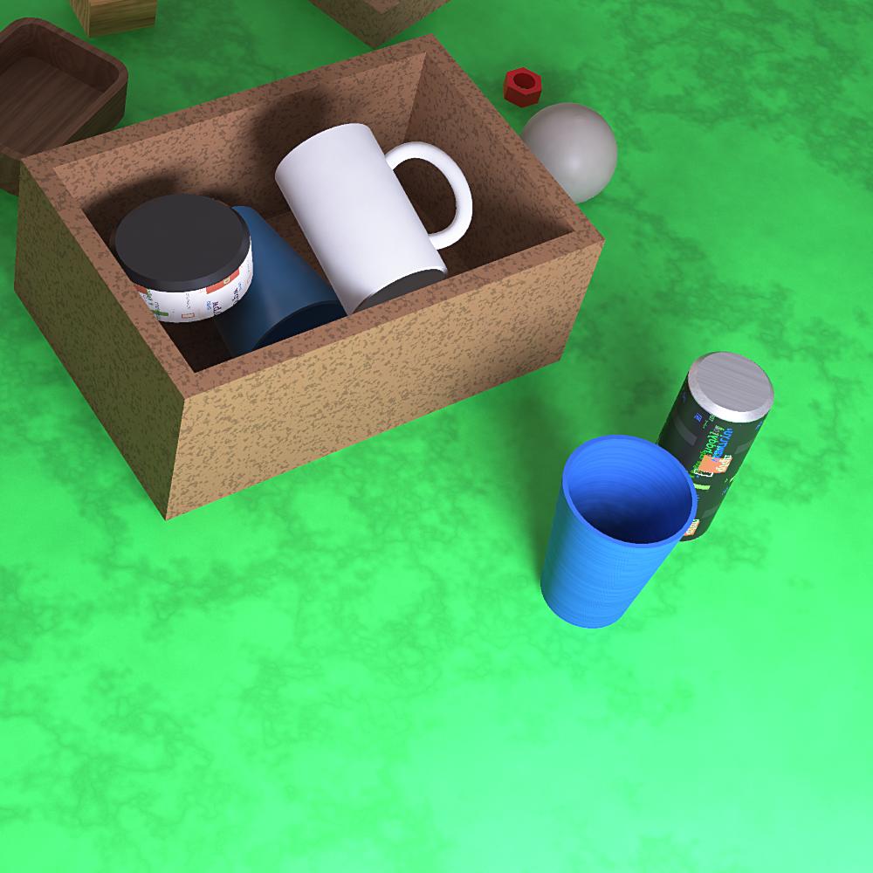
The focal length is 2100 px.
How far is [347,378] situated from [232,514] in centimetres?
11.0

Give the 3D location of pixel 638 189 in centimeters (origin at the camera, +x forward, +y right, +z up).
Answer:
(151.3, 14.6, 17.8)

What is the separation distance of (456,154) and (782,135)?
31.3cm

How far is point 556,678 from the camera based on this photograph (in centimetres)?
124.7

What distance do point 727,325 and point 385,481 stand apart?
0.291 m

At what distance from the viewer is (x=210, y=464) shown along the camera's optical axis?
48.82 inches

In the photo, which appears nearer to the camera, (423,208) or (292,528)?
(292,528)

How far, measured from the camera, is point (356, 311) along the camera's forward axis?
4.150 feet

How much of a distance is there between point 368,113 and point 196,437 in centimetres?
30.1

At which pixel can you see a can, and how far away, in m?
(185, 256), 1.250 m

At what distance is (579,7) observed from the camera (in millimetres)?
1623

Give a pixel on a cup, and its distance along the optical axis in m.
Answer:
[622, 508], 1.270 m

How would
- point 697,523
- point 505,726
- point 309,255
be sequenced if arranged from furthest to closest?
point 309,255 → point 697,523 → point 505,726

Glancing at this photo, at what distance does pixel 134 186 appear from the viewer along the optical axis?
1.311 m

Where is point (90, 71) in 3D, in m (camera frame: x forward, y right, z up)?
(1.454, -0.240, 0.254)

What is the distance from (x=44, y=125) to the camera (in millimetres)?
1434

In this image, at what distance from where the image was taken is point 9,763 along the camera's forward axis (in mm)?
1145

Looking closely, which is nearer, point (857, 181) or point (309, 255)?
point (309, 255)

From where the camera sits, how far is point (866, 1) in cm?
169.7
